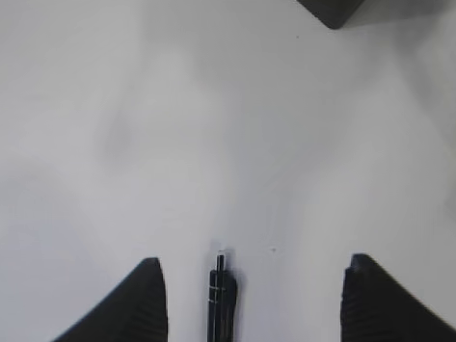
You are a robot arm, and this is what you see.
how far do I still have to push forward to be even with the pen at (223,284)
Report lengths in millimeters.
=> 115 mm
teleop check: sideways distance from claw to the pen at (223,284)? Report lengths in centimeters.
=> left: 1.4 cm
